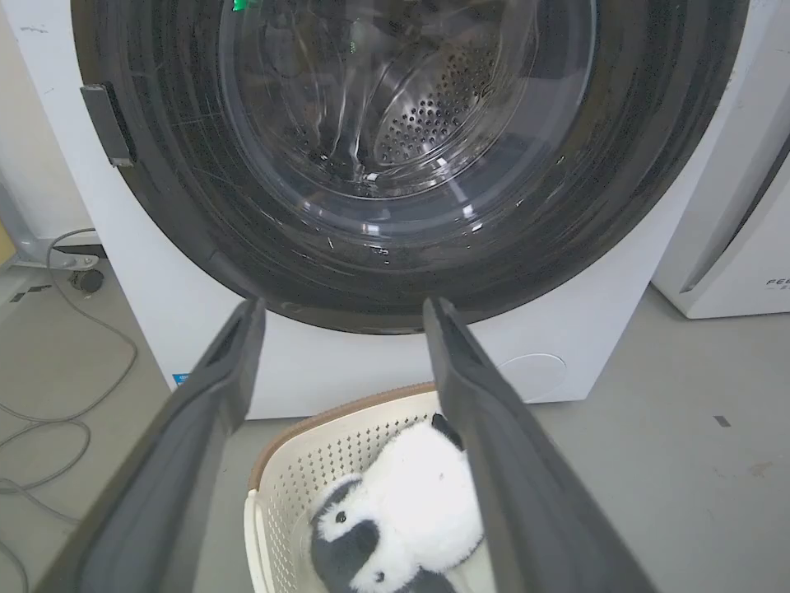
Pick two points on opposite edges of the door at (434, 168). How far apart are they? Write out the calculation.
Real size ≈ 47.4 cm
Opposite edges: (118, 168), (683, 168)
Size in pixels = 683 − 118 = 565 px
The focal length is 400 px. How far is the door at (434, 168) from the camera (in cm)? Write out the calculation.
Depth = focal length × real size ÷ size in pixels = 400 × 47.4 ÷ 565 = 33.6 cm
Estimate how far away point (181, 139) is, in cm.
32.9
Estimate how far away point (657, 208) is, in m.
0.402
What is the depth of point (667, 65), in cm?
29.0
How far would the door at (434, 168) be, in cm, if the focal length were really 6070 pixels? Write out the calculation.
Depth = focal length × real size ÷ size in pixels = 6070 × 47.4 ÷ 565 = 509.2 cm
